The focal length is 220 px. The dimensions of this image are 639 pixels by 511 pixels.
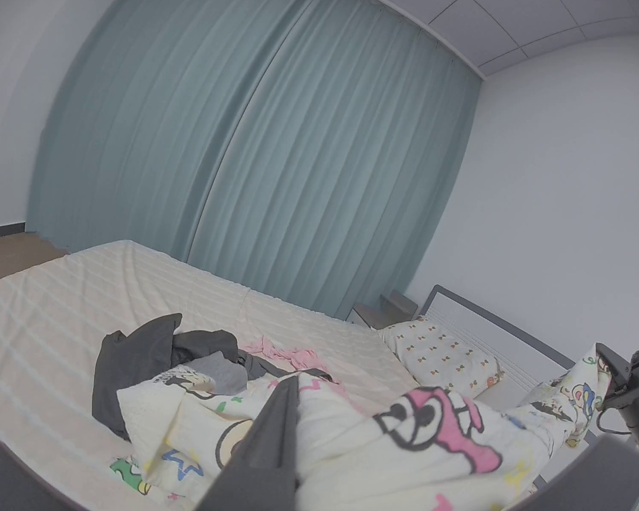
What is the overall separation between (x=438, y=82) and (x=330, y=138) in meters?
1.138

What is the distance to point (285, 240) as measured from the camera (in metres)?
1.479

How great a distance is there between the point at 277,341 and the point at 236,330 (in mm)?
162

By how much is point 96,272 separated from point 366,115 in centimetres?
178.0

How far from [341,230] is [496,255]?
1.008 metres

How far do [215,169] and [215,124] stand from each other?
0.295m

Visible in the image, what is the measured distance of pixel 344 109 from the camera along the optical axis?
136.7cm

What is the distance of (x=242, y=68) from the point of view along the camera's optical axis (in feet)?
3.752

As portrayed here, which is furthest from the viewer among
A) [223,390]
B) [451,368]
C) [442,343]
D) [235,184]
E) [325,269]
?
[325,269]

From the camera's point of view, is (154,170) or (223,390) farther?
(154,170)

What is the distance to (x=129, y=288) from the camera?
0.629 m

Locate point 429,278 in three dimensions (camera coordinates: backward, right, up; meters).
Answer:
(-1.602, 0.842, -0.172)

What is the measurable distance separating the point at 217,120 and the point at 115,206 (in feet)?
3.046

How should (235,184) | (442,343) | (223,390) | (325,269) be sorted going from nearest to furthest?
(223,390) < (442,343) < (235,184) < (325,269)

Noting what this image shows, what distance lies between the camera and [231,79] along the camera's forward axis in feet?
3.770

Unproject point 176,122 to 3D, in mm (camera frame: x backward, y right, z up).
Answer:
(-1132, -909, 884)

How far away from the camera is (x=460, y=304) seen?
1.216 meters

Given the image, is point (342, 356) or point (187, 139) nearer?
point (342, 356)

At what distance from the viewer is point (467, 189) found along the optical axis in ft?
4.952

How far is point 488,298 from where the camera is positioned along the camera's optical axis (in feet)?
3.555

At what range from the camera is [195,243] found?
1324 millimetres

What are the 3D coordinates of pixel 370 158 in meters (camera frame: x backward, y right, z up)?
(-1.464, 0.361, 0.674)

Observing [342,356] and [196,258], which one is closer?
[342,356]
